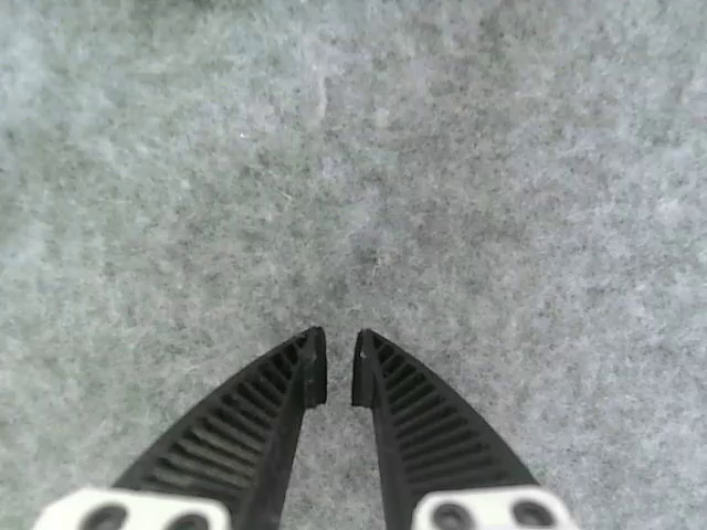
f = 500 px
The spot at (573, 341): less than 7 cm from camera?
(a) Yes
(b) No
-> (b)
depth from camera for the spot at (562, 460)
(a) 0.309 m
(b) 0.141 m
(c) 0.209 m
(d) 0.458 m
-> (b)
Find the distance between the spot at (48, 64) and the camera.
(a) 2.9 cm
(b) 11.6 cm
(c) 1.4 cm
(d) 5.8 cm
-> (b)
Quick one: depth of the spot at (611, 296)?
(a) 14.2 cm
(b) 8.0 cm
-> (a)
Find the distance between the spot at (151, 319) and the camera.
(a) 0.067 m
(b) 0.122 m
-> (b)
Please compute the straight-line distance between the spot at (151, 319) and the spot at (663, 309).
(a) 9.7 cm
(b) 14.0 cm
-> (b)
